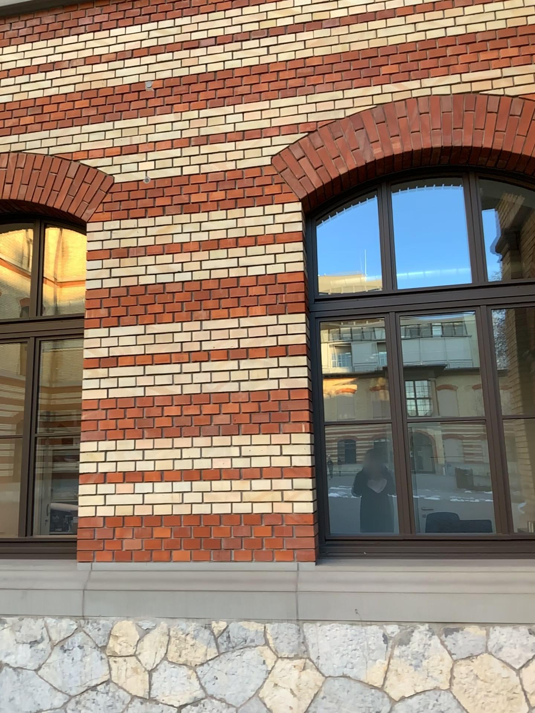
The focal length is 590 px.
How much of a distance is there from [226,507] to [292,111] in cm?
274

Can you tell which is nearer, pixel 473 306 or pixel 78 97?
pixel 473 306

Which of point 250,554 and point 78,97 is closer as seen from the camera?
point 250,554

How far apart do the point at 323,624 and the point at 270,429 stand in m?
1.17

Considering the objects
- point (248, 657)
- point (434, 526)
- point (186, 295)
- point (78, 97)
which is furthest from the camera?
point (78, 97)

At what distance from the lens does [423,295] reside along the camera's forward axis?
3984 millimetres

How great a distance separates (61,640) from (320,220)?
3.24 metres

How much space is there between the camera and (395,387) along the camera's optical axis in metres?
3.93

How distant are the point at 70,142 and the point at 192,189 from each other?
1.09 meters

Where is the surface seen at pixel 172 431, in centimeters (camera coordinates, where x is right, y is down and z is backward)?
(-62, 55, -389)

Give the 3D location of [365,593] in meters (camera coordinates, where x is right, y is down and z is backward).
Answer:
(0.57, 1.41, -3.41)

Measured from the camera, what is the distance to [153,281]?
4.11 meters

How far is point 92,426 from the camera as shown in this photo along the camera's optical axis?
13.1 feet

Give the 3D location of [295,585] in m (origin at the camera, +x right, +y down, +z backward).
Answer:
(0.17, 1.40, -3.51)

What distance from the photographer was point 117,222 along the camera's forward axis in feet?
13.9

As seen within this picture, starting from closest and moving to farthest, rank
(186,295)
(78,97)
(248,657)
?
(248,657), (186,295), (78,97)

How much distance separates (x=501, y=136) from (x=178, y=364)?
2.59m

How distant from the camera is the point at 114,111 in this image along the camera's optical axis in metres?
4.43

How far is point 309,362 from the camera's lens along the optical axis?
3.83m

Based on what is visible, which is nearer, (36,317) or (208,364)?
(208,364)

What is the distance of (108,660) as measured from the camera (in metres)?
3.60

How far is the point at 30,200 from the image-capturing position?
14.6 ft

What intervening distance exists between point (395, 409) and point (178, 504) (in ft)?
5.06
